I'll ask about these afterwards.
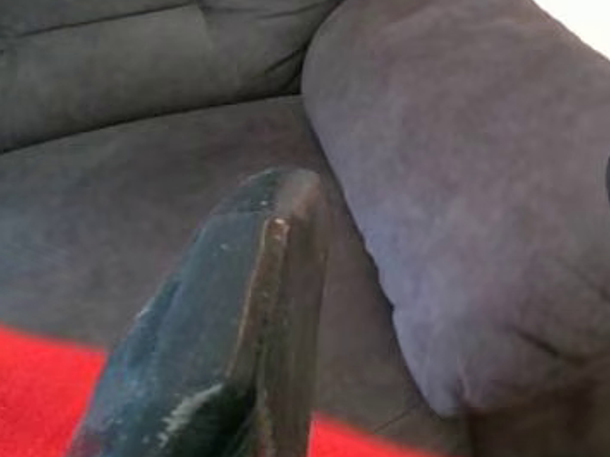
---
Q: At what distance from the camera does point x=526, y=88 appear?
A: 22.4 inches
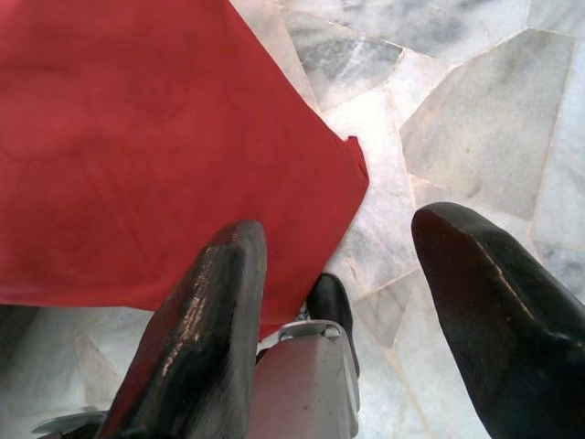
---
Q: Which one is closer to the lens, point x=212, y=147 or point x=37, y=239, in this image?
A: point x=37, y=239
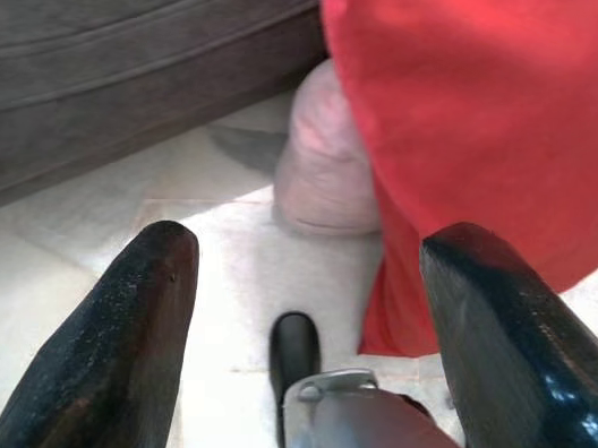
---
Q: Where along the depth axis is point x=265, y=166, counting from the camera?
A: 26.6 inches
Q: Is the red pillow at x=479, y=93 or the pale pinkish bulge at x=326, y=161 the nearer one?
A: the red pillow
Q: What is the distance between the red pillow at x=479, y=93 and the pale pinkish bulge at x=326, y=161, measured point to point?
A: 5.8 inches
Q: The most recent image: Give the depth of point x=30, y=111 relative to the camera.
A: 12.6 inches
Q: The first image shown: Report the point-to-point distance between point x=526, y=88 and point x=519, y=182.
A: 4.8 inches
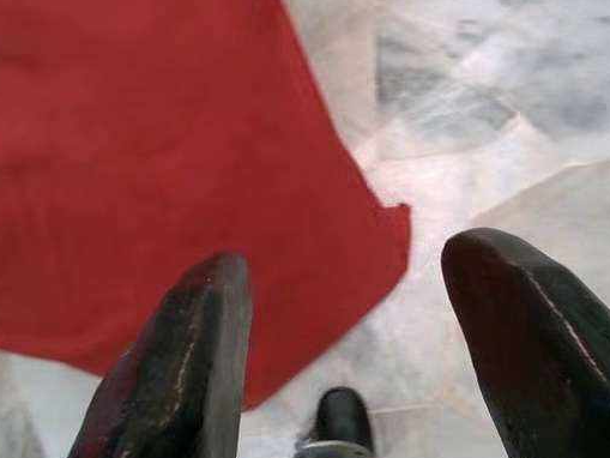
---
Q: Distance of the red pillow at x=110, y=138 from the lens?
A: 12.8 inches
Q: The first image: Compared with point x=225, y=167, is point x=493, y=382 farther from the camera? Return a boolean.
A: false
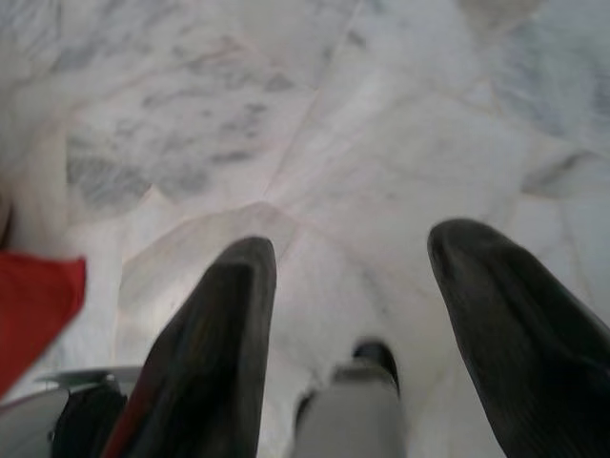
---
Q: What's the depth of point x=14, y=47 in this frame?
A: 33.9 inches
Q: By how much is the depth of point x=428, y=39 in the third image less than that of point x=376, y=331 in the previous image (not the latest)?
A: 16.1 inches
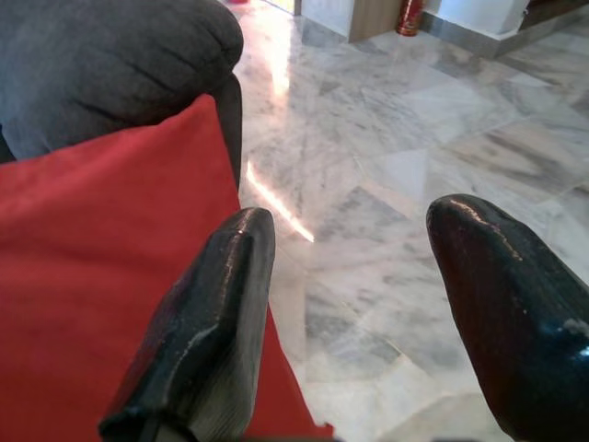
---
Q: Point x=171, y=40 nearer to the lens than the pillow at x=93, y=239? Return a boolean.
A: false
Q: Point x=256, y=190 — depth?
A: 39.6 inches
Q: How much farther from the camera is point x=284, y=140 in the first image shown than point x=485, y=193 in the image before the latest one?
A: 6.9 inches
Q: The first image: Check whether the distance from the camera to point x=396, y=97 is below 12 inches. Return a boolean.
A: false
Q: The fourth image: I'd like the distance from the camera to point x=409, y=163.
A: 26.9 inches
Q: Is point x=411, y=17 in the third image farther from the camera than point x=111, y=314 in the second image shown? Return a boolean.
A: false
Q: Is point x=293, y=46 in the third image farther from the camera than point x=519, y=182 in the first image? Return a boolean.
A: false
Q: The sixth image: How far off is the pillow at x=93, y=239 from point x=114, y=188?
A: 1.9 inches
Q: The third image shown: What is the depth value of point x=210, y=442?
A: 24.3 inches
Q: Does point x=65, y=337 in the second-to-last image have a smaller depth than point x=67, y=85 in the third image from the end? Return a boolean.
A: false
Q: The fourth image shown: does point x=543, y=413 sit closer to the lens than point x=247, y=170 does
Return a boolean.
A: true
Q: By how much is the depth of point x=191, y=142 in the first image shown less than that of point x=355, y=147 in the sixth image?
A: 13.1 inches
